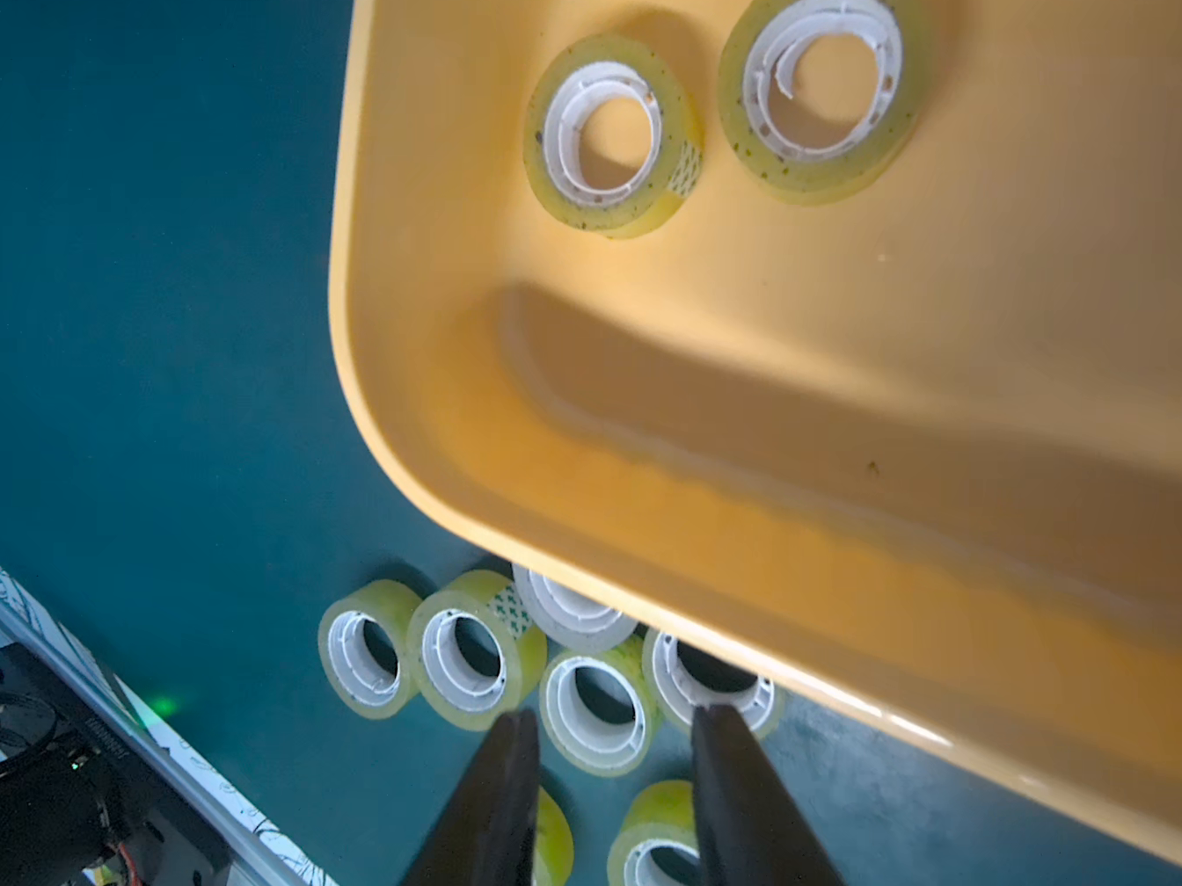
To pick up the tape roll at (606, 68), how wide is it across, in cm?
About 4.9 centimetres.
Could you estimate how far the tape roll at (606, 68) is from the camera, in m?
The depth is 0.155 metres.
